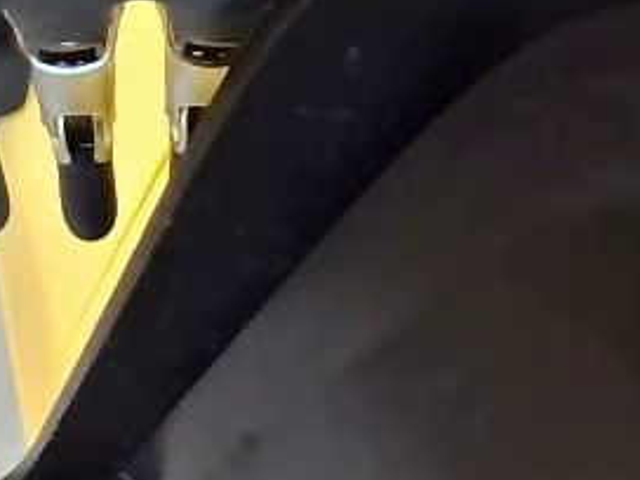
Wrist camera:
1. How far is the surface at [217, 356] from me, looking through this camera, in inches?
6.1
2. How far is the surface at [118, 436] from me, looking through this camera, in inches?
6.5
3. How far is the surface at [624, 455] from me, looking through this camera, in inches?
4.3
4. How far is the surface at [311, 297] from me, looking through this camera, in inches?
5.7
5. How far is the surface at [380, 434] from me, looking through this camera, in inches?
5.3
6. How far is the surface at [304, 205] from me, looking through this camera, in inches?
5.0
